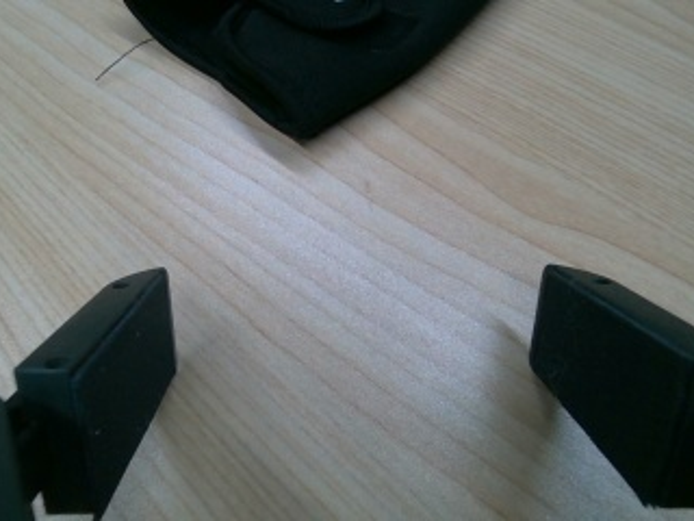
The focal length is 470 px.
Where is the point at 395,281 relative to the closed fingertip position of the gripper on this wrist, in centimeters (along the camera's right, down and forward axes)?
(1.1, -0.2, 0.1)

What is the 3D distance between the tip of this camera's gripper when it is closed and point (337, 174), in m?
0.033

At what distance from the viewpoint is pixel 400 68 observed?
14.0 centimetres

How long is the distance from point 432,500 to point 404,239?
0.191 ft

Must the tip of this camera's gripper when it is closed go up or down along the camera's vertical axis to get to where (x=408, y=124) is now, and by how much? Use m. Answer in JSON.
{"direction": "up", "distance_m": 0.046}

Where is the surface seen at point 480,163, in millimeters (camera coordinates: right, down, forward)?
(36, -27, 133)

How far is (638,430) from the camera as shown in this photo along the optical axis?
0.069m

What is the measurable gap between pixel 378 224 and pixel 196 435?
0.213ft

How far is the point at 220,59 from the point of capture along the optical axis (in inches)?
5.48

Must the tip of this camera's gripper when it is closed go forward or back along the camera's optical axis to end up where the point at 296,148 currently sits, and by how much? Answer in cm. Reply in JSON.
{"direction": "forward", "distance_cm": 1.9}

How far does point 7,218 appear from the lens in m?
0.115

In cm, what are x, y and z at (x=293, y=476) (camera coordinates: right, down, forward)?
(-1.0, 4.2, 9.1)

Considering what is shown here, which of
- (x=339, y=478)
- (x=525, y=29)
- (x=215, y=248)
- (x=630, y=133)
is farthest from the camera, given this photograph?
(x=525, y=29)

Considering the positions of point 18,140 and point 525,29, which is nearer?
point 18,140

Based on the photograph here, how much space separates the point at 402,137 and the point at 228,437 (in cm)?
9.1

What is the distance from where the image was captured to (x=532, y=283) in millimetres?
115

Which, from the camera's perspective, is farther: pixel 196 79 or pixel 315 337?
pixel 196 79

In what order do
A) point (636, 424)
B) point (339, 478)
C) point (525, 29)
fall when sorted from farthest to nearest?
point (525, 29) > point (339, 478) > point (636, 424)

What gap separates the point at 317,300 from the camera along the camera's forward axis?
0.360 feet

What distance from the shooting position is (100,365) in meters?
0.059

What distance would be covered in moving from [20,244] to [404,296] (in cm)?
9.6

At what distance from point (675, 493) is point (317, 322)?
67mm

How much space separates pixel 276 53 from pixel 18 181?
0.260 feet

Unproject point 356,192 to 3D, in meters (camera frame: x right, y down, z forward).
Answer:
(0.002, -0.018, 0.126)

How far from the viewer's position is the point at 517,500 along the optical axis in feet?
0.302

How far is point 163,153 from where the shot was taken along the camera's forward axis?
0.420ft

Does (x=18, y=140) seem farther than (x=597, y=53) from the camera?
No
